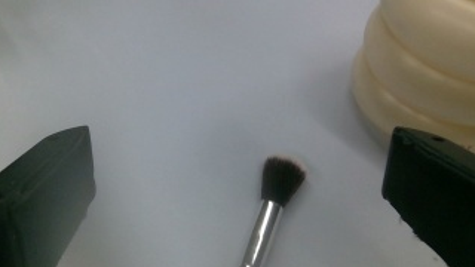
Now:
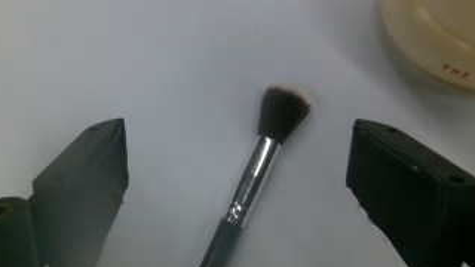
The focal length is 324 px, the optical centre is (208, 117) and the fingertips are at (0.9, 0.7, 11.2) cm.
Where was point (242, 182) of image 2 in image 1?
[250, 243]
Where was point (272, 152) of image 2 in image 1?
[275, 213]
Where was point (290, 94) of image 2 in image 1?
[287, 162]
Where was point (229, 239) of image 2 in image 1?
out of view
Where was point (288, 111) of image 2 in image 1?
[287, 177]
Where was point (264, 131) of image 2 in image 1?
[267, 195]
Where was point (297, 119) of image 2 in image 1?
[295, 184]
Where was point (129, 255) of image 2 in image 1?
out of view
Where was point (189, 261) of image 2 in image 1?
out of view
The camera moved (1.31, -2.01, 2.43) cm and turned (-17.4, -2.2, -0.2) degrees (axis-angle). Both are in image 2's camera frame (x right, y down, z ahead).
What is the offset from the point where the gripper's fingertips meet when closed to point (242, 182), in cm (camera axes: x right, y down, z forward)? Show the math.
Match in image 1: (250, 243)
Lens distortion: small
With the camera's turn undone = (250, 243) rotated by (17.4, 2.2, 0.2) degrees = (259, 139)
Disparity in y = 139 − 182 = -43 px
Pixels from centre = 139 − 117 = 22 px
Depth = (focal length × move down − pixels from centre × move ahead) / disparity = (324 × (-2.01) − 22 × 2.43) / (-43) = (-651.24 − 53.46) / (-43) = -704.7 / (-43) = 16.4 cm
Right of the camera = (x − centre x) × depth / focal length = (242 − 208) × 16.4 / 324 = 1.7 cm
Down from the camera = (y − centre y) × depth / focal length = (182 − 117) × 16.4 / 324 = 3.3 cm
From the fingertips = (right, down, depth) − fingertips = (1.7, 3.3, 16.4) − (0.9, 0.7, 11.2) = (0.8, 2.6, 5.2) cm
Between the fingers? no
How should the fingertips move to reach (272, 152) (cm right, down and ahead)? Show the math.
Match in image 1: (275, 213)
Lens distortion: small
With the camera's turn undone = (275, 213) rotated by (17.4, 2.2, 0.2) degrees = (285, 113)
Disparity in y = 113 − 152 = -39 px
Pixels from centre = 113 − 117 = -4 px
Depth = (focal length × move down − pixels from centre × move ahead) / disparity = (324 × (-2.01) − (-4) × 2.43) / (-39) = (-651.24 − (-9.72)) / (-39) = -641.52 / (-39) = 16.4 cm
Right of the camera = (x − centre x) × depth / focal length = (272 − 208) × 16.4 / 324 = 3.2 cm
Down from the camera = (y − centre y) × depth / focal length = (152 − 117) × 16.4 / 324 = 1.8 cm
From the fingertips = (right, down, depth) − fingertips = (3.2, 1.8, 16.4) − (0.9, 0.7, 11.2) = (2.3, 1.1, 5.2) cm
Between the fingers? no
